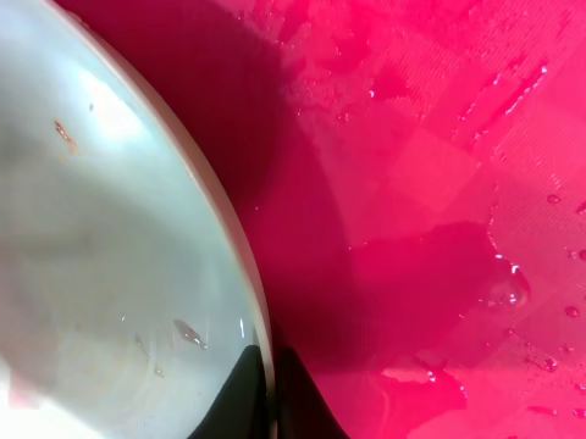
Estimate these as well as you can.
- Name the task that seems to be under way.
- Handling a wet dish
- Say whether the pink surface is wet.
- Yes, the pink surface is wet.
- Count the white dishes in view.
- One dish
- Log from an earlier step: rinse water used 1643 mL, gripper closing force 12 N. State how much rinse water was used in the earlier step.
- The earlier step used 1643 mL of rinse water.
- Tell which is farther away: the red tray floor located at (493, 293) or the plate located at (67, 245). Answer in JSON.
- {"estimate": "plate"}
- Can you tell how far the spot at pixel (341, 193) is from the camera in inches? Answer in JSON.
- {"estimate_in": 3.1}
